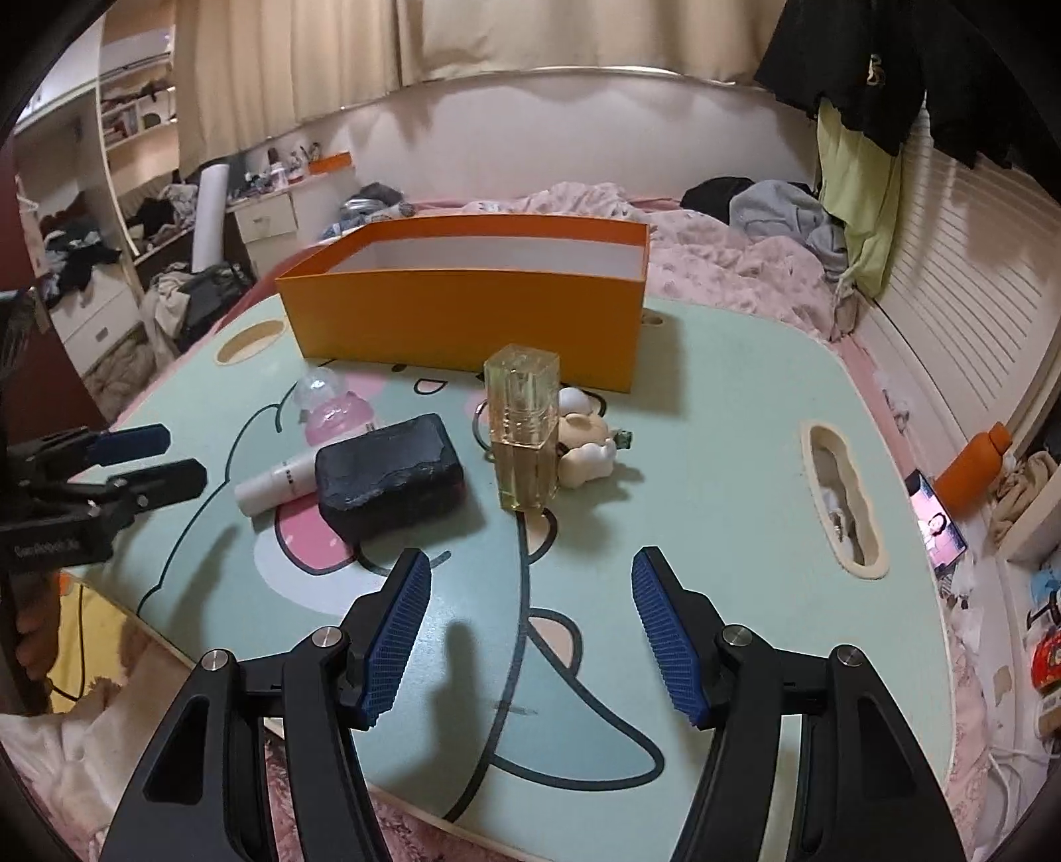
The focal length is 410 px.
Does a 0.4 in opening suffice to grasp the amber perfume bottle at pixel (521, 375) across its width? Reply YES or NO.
NO
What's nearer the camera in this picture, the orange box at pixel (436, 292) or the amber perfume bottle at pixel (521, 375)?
the amber perfume bottle
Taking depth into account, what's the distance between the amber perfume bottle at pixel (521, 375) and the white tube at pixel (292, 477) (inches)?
4.7 in
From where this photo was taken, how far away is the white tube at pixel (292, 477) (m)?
0.165 m
